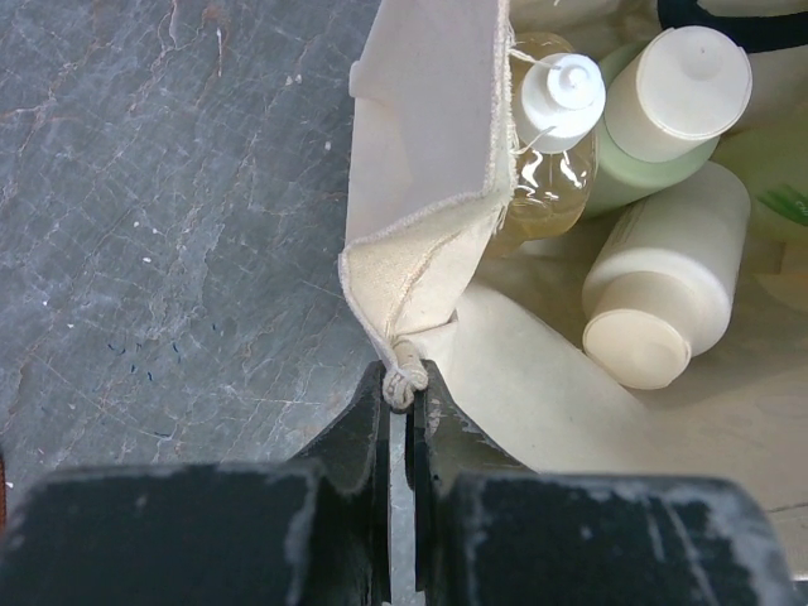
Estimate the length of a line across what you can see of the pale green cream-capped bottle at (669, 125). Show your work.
Physical span ≈ 6.8 cm
Edge pixels: (663, 188), (680, 28)
Apparent span = √((680 - 663)² + (188 - 28)²) = 161 px
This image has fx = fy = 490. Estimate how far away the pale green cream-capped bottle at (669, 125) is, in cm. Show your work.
Distance from the camera = focal length · physical span / apparent span = 490 · 6.8 / 161 = 20.7 cm
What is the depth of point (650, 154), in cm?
21.5
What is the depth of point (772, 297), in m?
0.293
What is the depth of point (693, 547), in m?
0.030
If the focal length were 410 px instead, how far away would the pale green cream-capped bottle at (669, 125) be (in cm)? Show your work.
Distance from the camera = focal length · physical span / apparent span = 410 · 6.8 / 161 = 17.3 cm
